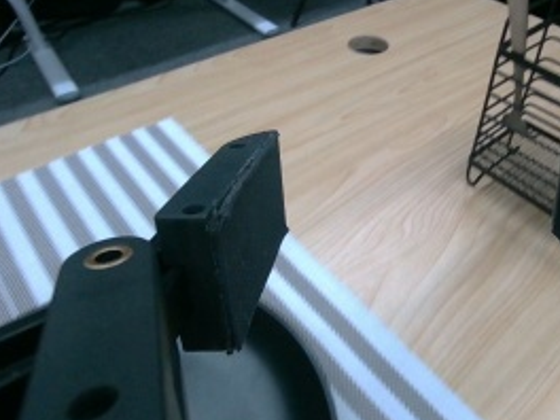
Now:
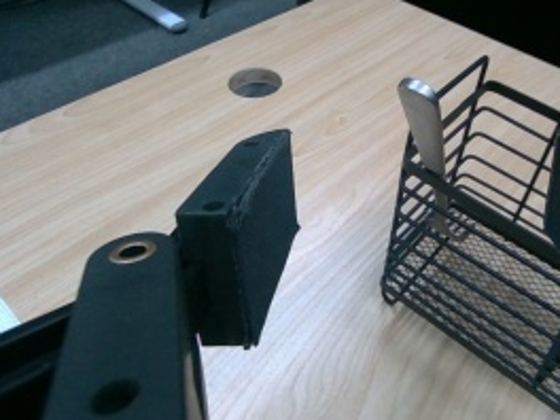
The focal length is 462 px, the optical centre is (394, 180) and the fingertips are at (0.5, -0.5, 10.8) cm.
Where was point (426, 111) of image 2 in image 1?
out of view
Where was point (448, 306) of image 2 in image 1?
[527, 179]
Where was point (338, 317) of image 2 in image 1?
[434, 188]
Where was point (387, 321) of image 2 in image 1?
[468, 195]
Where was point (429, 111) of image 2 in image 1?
out of view
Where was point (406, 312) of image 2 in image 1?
[485, 189]
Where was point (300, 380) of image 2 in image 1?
[407, 219]
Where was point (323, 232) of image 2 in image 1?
[420, 141]
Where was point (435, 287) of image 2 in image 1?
[516, 166]
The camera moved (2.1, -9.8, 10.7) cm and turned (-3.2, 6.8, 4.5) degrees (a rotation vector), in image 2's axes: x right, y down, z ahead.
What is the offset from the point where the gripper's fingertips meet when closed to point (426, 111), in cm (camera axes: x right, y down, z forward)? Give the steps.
Same point in image 1: out of view, so can't triangulate
Depth by eye ≈ 13.6 cm
Right of the camera = (x − centre x) × depth ÷ focal length = (426 − 394) × 13.6 ÷ 462 = 0.9 cm
Down from the camera = (y − centre y) × depth ÷ focal length = (111 − 180) × 13.6 ÷ 462 = -2.0 cm
Offset = (right, down, depth) − fingertips = (0.9, -2.0, 13.6) − (0.5, -0.5, 10.8) = (0.4, -1.5, 2.8) cm
Would closing now pinch that exact spot? no
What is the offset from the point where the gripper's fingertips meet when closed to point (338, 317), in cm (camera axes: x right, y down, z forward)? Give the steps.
Same point in image 1: (434, 188)
Lens distortion: small
With the camera's turn undone = (434, 188) rotated by (3.2, -6.8, -4.5) degrees = (379, 161)
Disparity in y = 161 − 317 = -156 px
Pixels from centre = 161 − 180 = -19 px
Depth = (focal length × move down − pixels from centre × move ahead) ÷ disparity = (462 × (-9.8) − (-19) × 10.7) ÷ (-156) = (-4527.6 − (-203.3)) ÷ (-156) = -4324.3 ÷ (-156) = 27.7 cm
Right of the camera = (x − centre x) × depth ÷ focal length = (338 − 394) × 27.7 ÷ 462 = -3.4 cm
Down from the camera = (y − centre y) × depth ÷ focal length = (317 − 180) × 27.7 ÷ 462 = 8.2 cm
Offset = (right, down, depth) − fingertips = (-3.4, 8.2, 27.7) − (0.5, -0.5, 10.8) = (-3.9, 8.7, 16.9) cm
Would closing now pinch that exact spot? no
